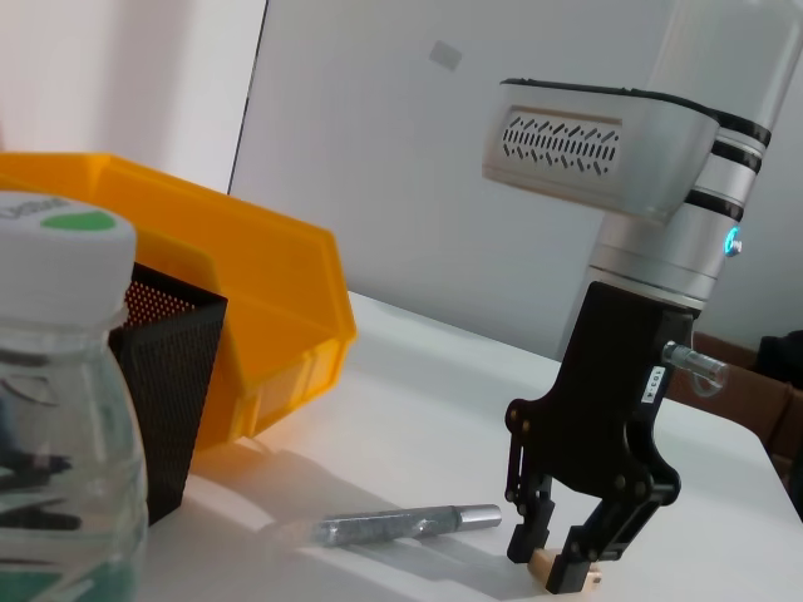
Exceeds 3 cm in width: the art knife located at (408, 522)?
no

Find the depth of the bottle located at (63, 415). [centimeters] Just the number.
15.0

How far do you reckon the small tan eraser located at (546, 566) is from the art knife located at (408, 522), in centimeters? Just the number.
7.3

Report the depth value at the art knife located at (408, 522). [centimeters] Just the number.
40.0

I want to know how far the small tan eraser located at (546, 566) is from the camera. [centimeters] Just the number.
38.9

